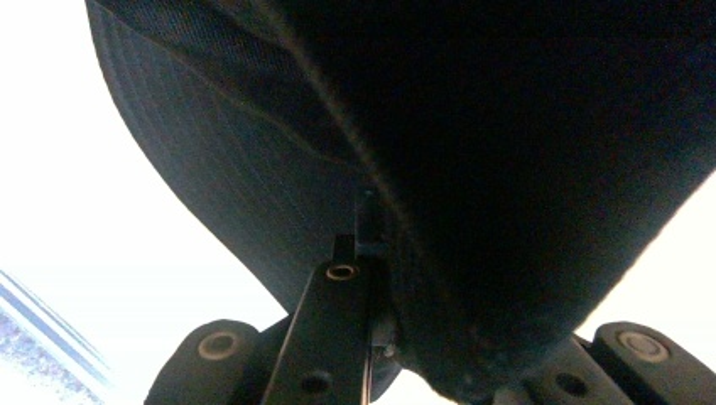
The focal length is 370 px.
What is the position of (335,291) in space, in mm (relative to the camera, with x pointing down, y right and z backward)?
(18, -5, -73)

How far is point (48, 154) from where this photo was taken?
167mm

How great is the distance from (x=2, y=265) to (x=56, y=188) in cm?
4.9

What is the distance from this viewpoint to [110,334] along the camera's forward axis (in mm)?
187

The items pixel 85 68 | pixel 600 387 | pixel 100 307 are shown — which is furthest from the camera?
pixel 100 307

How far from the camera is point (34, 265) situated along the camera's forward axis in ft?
0.58

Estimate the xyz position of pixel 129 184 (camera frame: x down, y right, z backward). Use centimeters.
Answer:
(-0.9, -10.8, -17.2)

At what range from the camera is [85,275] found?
180mm

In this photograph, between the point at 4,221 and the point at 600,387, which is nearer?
the point at 600,387

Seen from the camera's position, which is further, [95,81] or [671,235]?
[671,235]

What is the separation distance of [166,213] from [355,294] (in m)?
0.14

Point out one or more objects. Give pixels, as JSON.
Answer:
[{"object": "hat", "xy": [471, 169]}]

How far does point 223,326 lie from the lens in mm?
63

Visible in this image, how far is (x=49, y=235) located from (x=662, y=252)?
31.2 cm

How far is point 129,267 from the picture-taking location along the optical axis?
18.1 centimetres

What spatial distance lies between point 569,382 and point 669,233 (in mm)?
193

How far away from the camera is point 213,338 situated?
0.06m

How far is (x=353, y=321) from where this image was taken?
64 mm
